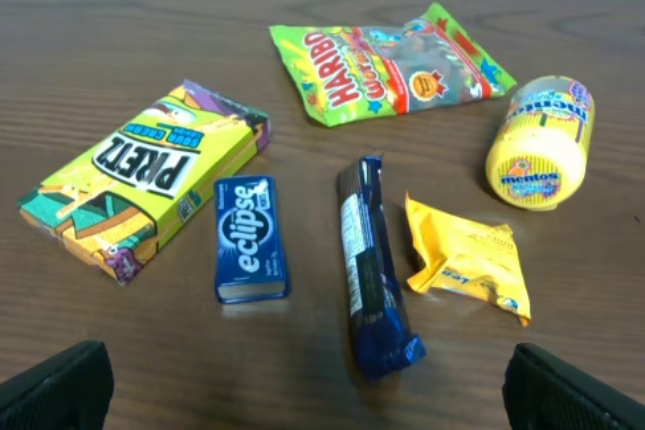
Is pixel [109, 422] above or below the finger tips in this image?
Below.
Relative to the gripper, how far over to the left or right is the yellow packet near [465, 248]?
Right 8.4 cm.
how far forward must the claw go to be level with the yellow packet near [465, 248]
12.3 cm.
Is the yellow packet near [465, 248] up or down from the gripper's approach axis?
Down.
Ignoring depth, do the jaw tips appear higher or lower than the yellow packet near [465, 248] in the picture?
Lower.
